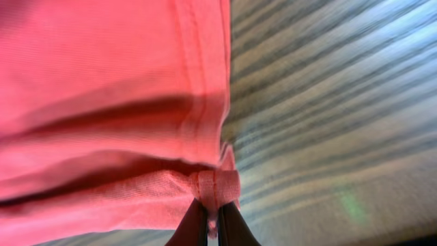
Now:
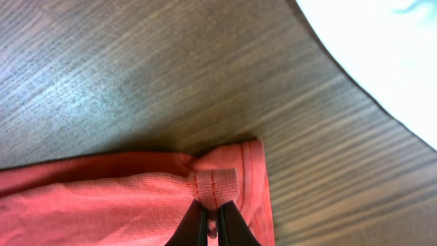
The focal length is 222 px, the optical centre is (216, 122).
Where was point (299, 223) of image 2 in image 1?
[406, 117]
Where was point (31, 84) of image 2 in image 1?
out of view
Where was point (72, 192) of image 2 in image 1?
out of view
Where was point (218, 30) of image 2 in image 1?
out of view
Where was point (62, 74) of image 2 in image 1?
out of view
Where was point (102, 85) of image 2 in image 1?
out of view
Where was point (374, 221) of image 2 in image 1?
out of view
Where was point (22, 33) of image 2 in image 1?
out of view
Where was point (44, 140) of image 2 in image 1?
out of view
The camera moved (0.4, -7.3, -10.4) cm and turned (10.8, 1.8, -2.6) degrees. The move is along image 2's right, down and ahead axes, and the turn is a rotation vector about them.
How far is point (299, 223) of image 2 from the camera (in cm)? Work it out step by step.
In image 1: (406, 117)
Lens distortion: small
Without the rotation = (406, 117) rotated by (-10.8, -1.8, 2.6) degrees = (396, 167)
Parallax in x = 396 - 299 = 97 px
Pixels from centre = 396 - 216 = 180 px
Depth = (focal length * move right - pixels from centre * move ahead) / parallax = (222 * 0.4 - 180 * (-10.4)) / 97 = (88.8 - (-1872)) / 97 = 1960.8 / 97 = 20.2 cm
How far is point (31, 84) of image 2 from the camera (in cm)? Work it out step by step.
In image 1: out of view, so can't triangulate
Depth by eye ~ 15.2 cm
